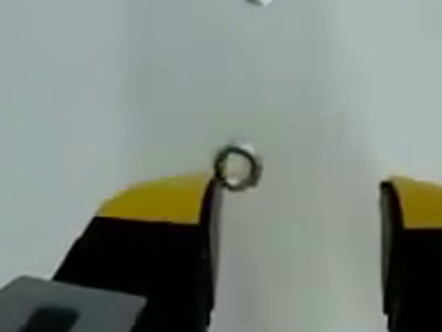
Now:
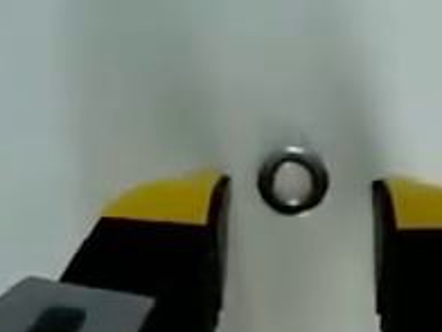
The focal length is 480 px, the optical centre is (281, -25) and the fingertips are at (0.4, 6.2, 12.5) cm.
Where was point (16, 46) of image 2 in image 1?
[45, 76]
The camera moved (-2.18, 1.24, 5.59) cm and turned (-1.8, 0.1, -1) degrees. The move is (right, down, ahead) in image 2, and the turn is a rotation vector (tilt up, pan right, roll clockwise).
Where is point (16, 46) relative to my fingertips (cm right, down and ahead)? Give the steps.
Match in image 1: (45, 76)
Lens distortion: too large to triangulate
Depth by eye ≈ 13.4 cm
Right of the camera ≈ -8.3 cm
Down from the camera ≈ 2.2 cm
Offset = (right, down, depth) - fingertips = (-8.3, 2.2, 13.4) - (0.4, 6.2, 12.5) = (-8.7, -4.0, 0.9) cm
Is that point where the fingertips would close? no
